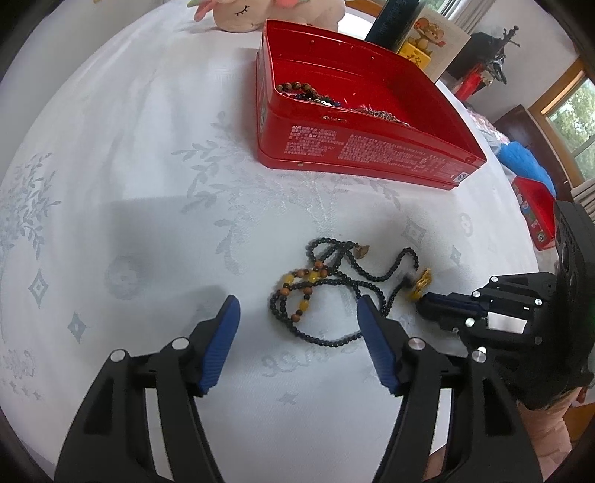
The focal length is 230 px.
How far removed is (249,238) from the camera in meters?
0.152

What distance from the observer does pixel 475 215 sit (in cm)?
24.2

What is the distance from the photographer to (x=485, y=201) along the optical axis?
0.268 m

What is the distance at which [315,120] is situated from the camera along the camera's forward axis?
133mm

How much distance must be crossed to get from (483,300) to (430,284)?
0.054 metres

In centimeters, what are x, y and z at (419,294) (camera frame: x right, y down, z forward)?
(10.1, 4.2, 16.8)

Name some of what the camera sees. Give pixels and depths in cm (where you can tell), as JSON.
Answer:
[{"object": "open red tin box", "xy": [356, 111]}, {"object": "card", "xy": [420, 33]}, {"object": "gold tassel", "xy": [420, 284], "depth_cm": 17.0}, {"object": "plush toy", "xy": [260, 13]}, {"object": "long black bead necklace", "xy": [334, 275]}]

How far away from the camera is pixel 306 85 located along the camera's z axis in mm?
212

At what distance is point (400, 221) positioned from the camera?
19.3 cm

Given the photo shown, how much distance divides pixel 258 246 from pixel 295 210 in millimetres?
40

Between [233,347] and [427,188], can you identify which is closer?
[233,347]

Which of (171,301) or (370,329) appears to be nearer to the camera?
(370,329)

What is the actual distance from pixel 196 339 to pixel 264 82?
18.0cm

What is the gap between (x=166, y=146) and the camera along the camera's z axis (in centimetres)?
15.9

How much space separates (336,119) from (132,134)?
0.606ft

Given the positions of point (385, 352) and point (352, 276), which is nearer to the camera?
point (385, 352)

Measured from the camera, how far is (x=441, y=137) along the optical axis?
9.71 inches

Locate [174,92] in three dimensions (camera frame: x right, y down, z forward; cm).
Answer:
(-13.8, -16.8, 18.4)
